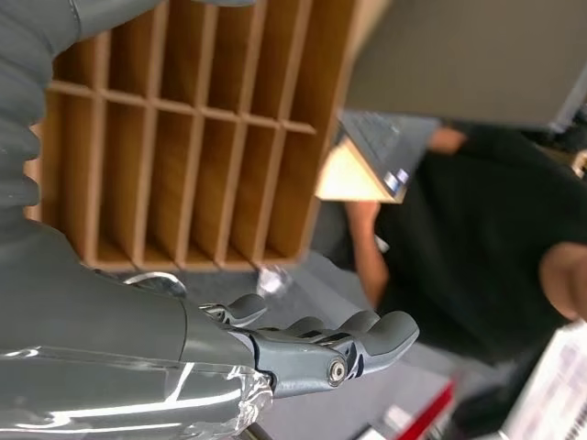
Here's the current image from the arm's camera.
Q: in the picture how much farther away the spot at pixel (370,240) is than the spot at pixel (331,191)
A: approx. 30.4 cm
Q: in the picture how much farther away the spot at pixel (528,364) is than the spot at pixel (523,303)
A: approx. 28.8 cm
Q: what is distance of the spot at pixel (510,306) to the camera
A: approx. 68.1 cm
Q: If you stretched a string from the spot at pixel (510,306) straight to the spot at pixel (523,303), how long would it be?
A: approx. 2.1 cm
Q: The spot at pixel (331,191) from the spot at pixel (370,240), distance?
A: approx. 33.4 cm
